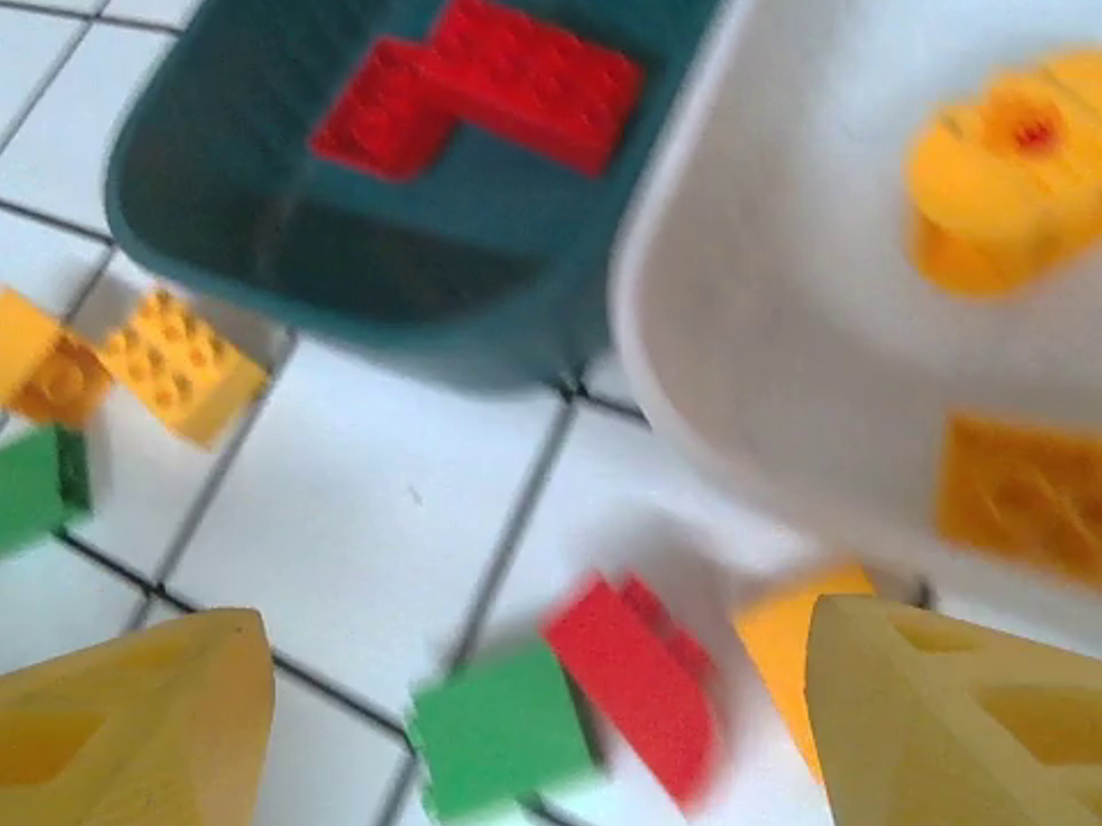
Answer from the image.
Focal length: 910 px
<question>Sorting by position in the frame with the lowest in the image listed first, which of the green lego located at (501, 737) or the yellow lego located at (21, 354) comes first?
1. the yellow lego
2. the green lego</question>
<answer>2. the green lego</answer>
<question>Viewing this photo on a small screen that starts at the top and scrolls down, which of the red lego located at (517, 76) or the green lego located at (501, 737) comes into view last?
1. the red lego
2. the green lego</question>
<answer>2. the green lego</answer>
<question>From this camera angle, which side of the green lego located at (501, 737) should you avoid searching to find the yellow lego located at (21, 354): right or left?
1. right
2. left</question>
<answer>1. right</answer>
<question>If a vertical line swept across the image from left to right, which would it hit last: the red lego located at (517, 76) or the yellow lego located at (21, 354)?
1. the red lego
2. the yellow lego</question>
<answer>1. the red lego</answer>
